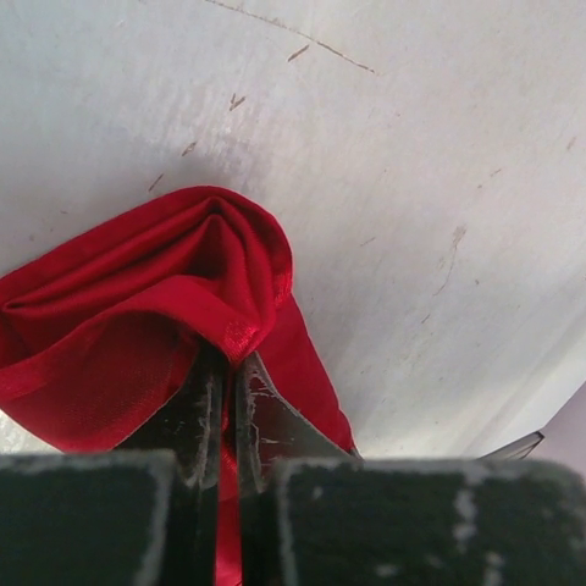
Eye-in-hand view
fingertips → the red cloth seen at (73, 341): 4.9 centimeters
